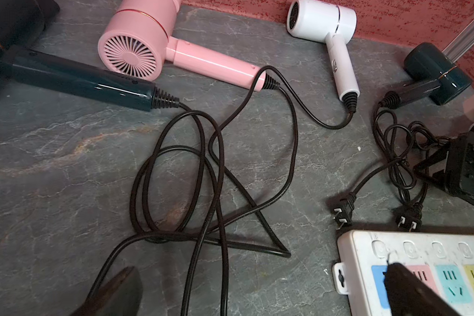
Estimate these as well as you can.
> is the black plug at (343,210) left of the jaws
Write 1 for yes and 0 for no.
0
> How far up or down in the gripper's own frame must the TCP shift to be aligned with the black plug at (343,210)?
Shift 109 mm down.
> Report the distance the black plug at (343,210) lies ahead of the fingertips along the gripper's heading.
About 153 mm, forward only.
